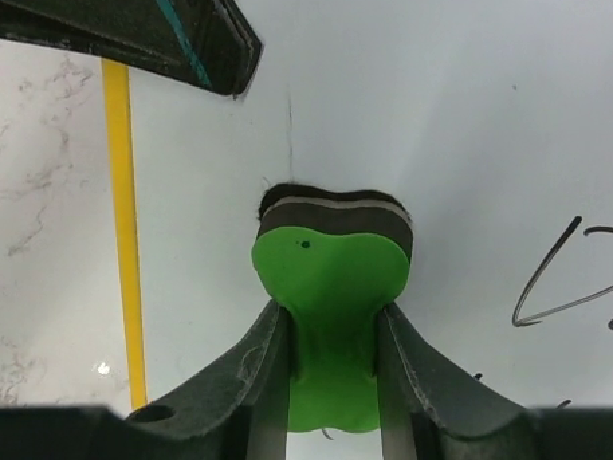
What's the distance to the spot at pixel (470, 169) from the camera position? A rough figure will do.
~5 inches.
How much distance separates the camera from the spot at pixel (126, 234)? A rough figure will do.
~6 inches.
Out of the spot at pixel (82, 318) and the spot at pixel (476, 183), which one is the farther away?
The spot at pixel (82, 318).
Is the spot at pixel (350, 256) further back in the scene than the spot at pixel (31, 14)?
Yes.
